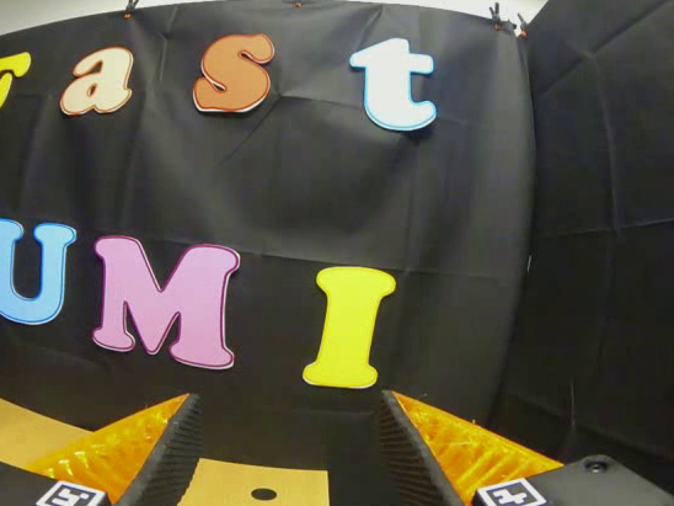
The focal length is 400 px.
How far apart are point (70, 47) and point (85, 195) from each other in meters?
0.599

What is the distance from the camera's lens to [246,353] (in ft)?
2.642

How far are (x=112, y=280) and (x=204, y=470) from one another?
549 mm

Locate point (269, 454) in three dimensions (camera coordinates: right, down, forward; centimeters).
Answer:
(-13.8, 53.7, 79.8)

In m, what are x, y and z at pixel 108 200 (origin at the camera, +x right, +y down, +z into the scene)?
(-0.541, -0.138, 0.815)

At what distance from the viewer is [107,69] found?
84.4 cm

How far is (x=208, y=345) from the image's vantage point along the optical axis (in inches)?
31.50

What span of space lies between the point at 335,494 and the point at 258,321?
535 mm

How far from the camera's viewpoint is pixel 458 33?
35.28 inches

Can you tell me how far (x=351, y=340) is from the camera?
81.3 centimetres

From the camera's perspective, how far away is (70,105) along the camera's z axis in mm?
822

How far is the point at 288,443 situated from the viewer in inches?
31.51

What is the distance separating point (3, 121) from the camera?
2.638 feet

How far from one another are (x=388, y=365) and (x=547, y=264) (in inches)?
16.36

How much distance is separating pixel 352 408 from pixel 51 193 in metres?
0.948

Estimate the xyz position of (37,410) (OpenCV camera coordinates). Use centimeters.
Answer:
(-79.8, 52.2, 76.9)

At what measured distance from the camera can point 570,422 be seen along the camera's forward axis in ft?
1.817

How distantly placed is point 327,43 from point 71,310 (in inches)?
39.91
